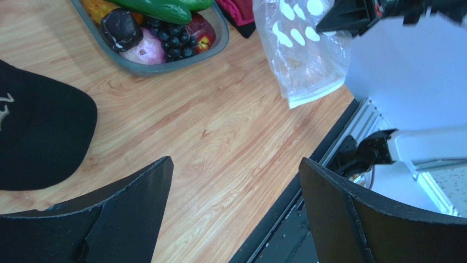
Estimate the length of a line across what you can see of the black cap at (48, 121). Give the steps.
Real size ≈ 16.4 cm
Endpoints: (48, 77), (48, 186)
Apparent size = 186 - 77 = 109 px
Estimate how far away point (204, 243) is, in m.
0.405
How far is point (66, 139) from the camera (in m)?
0.327
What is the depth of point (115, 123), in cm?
39.5
